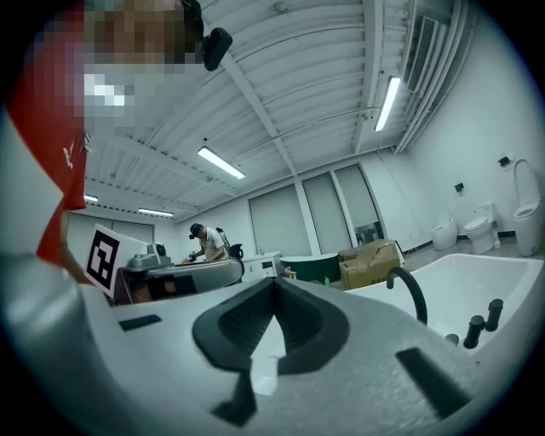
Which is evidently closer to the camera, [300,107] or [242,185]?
[300,107]

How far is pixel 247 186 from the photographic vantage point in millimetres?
3925

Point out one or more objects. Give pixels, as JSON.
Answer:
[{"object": "bathtub", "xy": [476, 273]}, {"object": "person", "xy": [206, 243]}]

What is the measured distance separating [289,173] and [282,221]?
1377mm

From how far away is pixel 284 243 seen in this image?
345.4 centimetres

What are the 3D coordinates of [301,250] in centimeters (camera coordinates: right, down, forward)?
(73.3, 92.7, 326.4)

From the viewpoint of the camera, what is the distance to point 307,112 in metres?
1.809

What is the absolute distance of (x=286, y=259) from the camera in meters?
2.861

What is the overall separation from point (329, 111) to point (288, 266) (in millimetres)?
3076

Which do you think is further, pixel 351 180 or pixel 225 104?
pixel 351 180

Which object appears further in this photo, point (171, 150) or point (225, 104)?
point (171, 150)

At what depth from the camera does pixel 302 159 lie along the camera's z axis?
3197 millimetres

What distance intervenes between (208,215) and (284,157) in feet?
11.591

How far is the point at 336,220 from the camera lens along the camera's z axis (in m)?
3.114

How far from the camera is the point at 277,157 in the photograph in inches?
114.77

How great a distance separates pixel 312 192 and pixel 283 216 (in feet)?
3.492

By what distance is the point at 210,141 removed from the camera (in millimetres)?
2024

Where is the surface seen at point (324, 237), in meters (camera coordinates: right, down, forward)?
(1.334, 0.559, 3.154)
